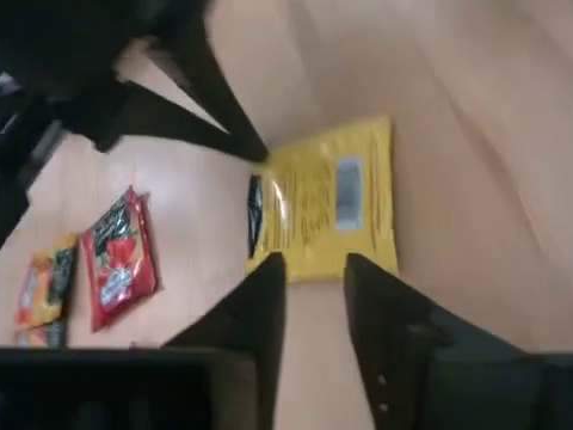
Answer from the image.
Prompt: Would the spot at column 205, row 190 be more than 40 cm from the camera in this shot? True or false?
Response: False.

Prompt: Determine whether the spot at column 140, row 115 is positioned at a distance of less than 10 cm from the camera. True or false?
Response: False.

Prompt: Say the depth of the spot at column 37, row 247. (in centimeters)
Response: 33.6 cm.

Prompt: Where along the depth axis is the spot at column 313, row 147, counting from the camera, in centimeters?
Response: 17.7 cm.

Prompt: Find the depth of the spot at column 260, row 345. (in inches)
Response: 2.7 in.

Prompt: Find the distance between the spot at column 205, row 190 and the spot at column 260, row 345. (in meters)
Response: 0.160 m.

